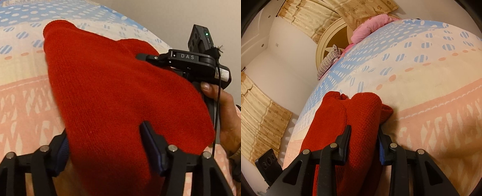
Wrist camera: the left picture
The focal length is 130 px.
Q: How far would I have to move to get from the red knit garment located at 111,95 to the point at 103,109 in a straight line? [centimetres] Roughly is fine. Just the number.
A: 2
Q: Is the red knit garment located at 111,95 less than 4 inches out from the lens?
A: No
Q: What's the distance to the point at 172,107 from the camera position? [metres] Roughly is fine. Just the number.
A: 0.16
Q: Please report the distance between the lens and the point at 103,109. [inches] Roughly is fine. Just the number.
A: 5
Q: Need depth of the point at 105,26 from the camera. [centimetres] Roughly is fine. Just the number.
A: 40
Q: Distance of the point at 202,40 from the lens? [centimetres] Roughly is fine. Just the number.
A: 20
